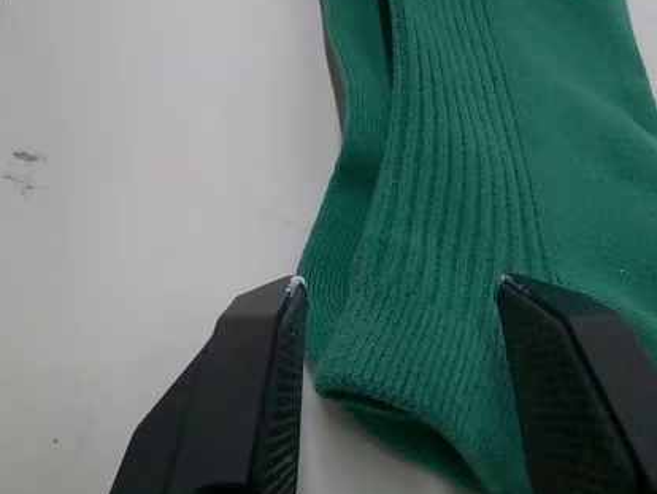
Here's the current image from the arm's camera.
Query: farther from camera: the surface at 600,434 or the surface at 327,196?
Result: The surface at 327,196
Query: How far apart, point to point, are the ribbed cuff located at 481,170 and the surface at 349,189?
Result: 2.6 cm
Query: The ribbed cuff located at 481,170 is how far from the camera?
Result: 11.9 cm
Query: camera to the surface at 649,169 distance pls
Result: 12.8 cm
Query: What's the as-the-crow-flies distance from the surface at 267,253 to the surface at 600,434?
Result: 8.5 cm
